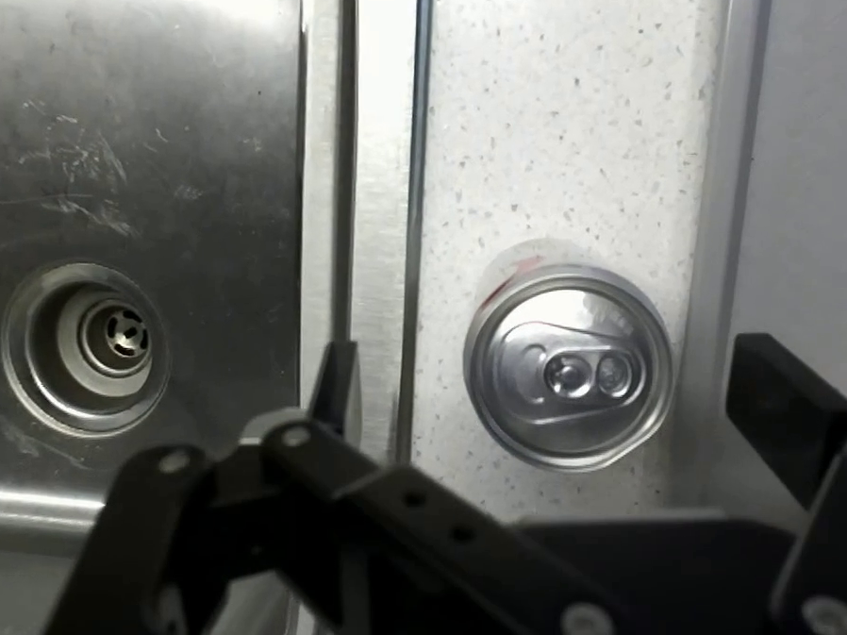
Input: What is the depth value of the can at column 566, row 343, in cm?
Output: 18.3 cm
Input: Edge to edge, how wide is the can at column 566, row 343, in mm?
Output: 56 mm
